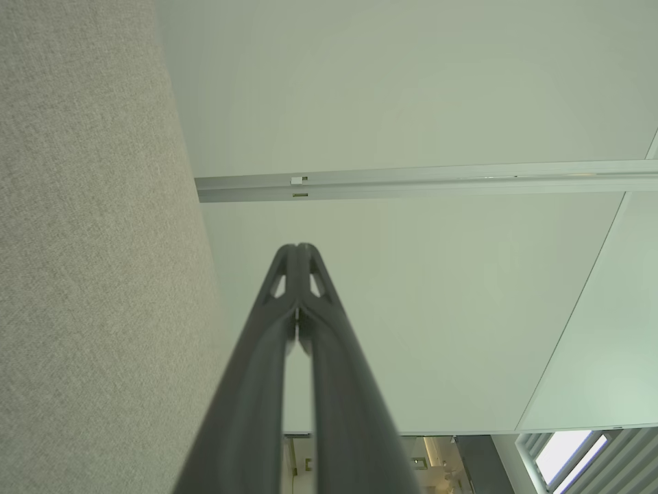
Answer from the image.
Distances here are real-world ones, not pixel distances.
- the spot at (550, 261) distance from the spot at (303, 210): 22in.
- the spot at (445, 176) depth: 27in.
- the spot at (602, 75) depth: 23in.
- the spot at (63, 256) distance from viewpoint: 6in.
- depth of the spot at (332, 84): 24in.
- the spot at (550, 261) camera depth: 31in.
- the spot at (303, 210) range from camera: 29in.
